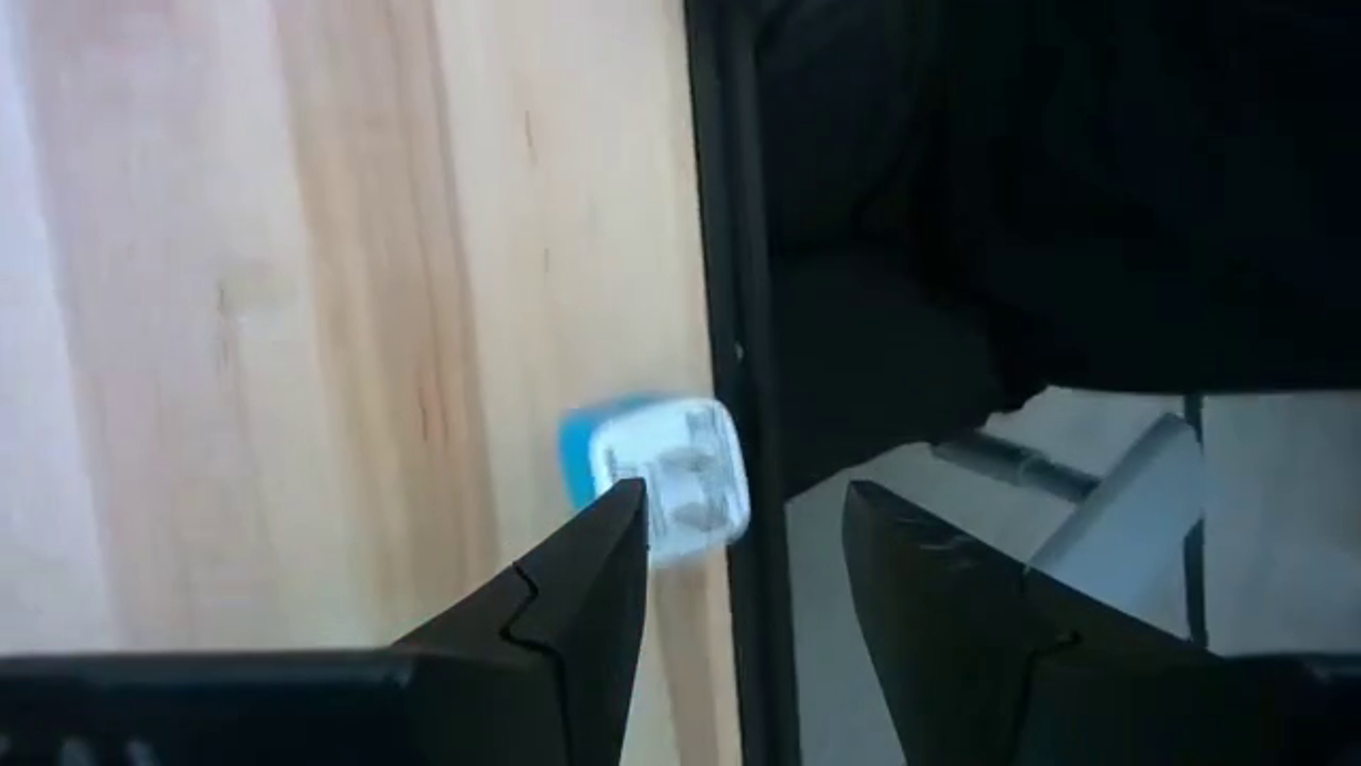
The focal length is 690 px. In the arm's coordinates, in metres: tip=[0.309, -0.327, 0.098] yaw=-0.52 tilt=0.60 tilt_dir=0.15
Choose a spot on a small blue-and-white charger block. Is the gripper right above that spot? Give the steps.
Small blue-and-white charger block: at (649, 437)
Spot straight below the gripper: (584, 468)
Offset right in the picture ≈ 0.006 m
Offset up in the picture ≈ 0.009 m
Picture right, in the arm's axes = (cos(yaw), sin(yaw)) = (cos(-0.52), sin(-0.52)) = (0.868, -0.497)
Picture up, in the arm's axes = (-sin(yaw), cos(yaw)) = (0.497, 0.868)
Move = offset right · picture right + offset up · picture up = 0.006 · (0.868, -0.497) + 0.009 · (0.497, 0.868) = (0.010, 0.005) m
Target = tip + move = (0.309, -0.327) + (0.010, 0.005) = (0.319, -0.322) m
Distance to move = √(0.010² + 0.005²) = 0.011 m
Lined up (within 0.02 m)? 0.011 < 0.02, so yes
